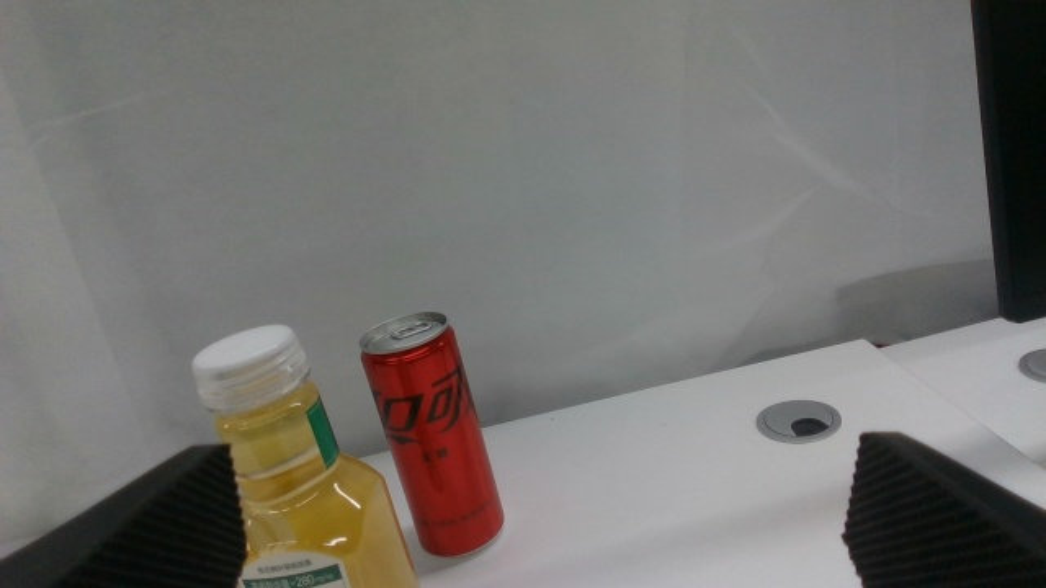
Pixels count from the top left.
Q: What is the true 3D distance from the yellow bottle at column 306, row 492 to the can at column 433, row 432? Report lengths in meters. Number only.
A: 0.144
